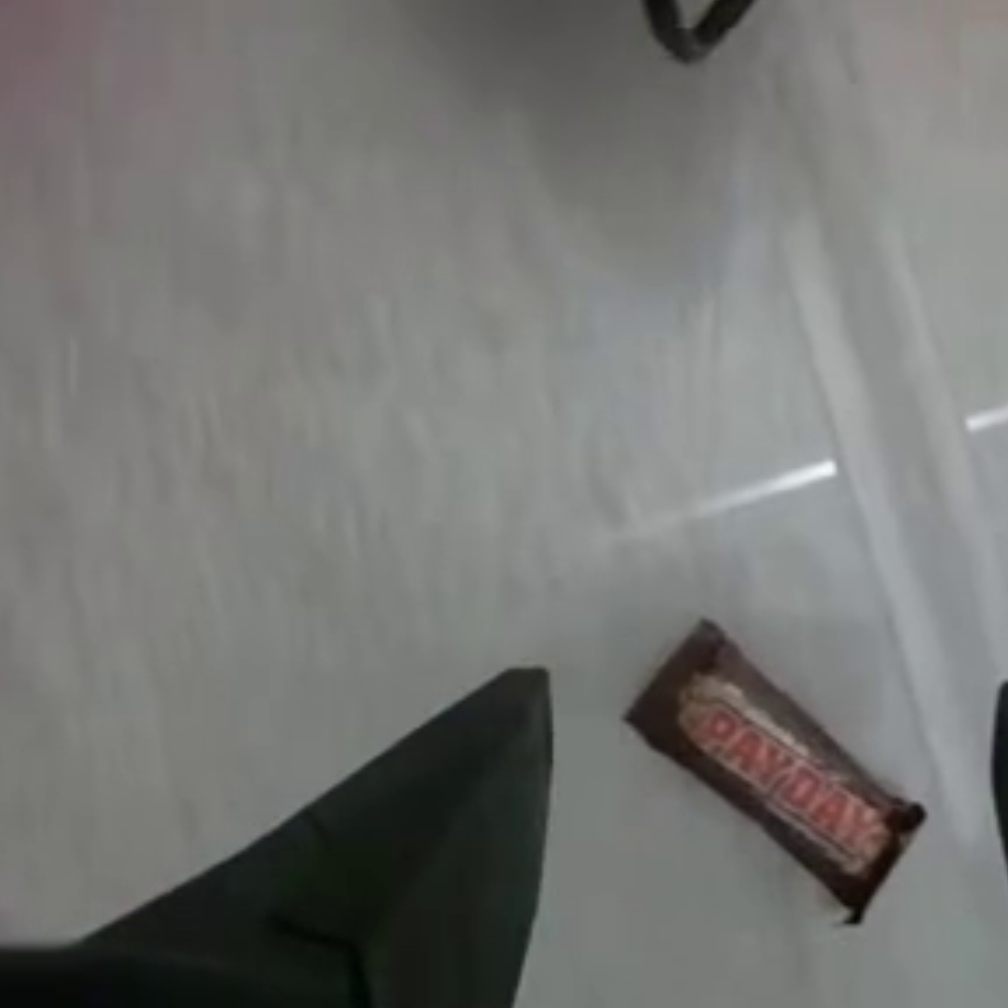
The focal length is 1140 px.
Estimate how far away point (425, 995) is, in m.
0.069
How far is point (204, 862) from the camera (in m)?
0.332
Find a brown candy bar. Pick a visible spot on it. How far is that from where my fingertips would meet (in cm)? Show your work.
Where the fingertips would meet: pixel (785, 716), depth: about 10.9 cm
Brown candy bar: pixel (775, 796), depth: about 31.4 cm
Ahead = object depth - fingertip depth = 31.4 - 10.9 = 20.5 cm
Right of the fingertips: about 1.7 cm
Down from the fingertips: about 5.7 cm
Total distance = sqrt(ahead^2 + right^2 + down^2) = sqrt(20.5^2 + 1.7^2 + 5.7^2) = 21.3 cm
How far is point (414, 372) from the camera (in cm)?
34.1
